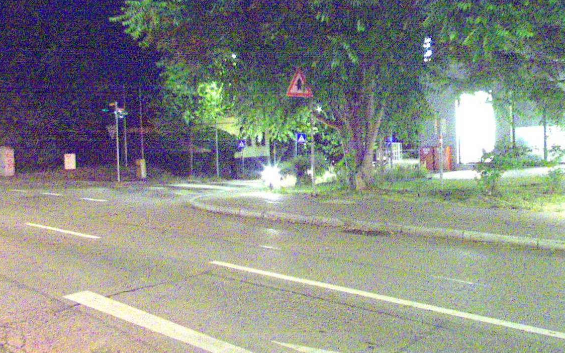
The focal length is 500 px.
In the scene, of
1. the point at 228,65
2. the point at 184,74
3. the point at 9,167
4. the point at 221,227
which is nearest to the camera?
the point at 221,227

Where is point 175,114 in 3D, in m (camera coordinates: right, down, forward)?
(-6.54, -3.73, 31.12)

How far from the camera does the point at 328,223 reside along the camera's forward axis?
9325mm

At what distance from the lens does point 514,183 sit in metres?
14.0

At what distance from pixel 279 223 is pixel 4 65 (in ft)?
90.2

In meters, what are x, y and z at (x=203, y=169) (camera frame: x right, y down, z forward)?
(-6.09, -0.56, 39.16)

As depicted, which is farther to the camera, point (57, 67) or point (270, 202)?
point (57, 67)

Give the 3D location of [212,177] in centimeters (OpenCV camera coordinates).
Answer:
(-537, 4, 3934)

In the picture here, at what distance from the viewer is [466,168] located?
23.2 meters

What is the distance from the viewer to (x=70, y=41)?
30152 millimetres

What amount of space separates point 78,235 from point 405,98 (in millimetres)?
6938

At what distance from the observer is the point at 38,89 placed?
3076 centimetres

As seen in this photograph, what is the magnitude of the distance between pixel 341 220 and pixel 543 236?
3.48 m

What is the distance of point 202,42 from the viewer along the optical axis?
11.7 m

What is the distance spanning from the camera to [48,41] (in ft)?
106

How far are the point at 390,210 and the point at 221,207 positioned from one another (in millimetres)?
4079

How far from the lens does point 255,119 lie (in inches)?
620

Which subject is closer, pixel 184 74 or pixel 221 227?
pixel 221 227

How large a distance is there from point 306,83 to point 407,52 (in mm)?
2938

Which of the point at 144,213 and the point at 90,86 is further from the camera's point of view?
the point at 90,86

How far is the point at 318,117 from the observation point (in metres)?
13.9

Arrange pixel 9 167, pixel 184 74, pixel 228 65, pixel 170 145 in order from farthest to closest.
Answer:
pixel 170 145, pixel 9 167, pixel 184 74, pixel 228 65

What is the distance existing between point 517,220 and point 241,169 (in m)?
37.0
